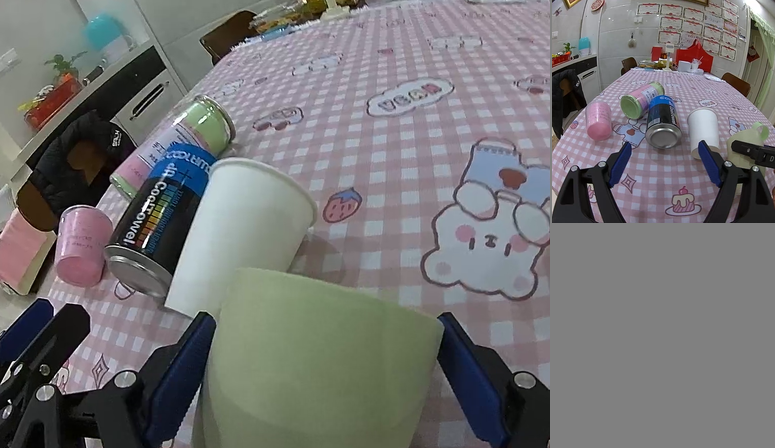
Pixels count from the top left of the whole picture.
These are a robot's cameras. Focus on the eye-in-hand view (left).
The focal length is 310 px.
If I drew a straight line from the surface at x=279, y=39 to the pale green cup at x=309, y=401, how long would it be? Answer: approx. 73.8 centimetres
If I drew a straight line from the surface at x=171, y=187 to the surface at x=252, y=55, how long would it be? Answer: approx. 53.6 centimetres
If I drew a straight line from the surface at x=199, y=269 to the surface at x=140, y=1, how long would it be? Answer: approx. 165.1 centimetres
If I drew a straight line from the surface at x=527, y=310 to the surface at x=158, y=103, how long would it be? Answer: approx. 160.7 centimetres
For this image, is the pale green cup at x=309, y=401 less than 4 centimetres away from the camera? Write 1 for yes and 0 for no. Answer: 0
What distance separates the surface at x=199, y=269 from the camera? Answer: approx. 15.6 centimetres
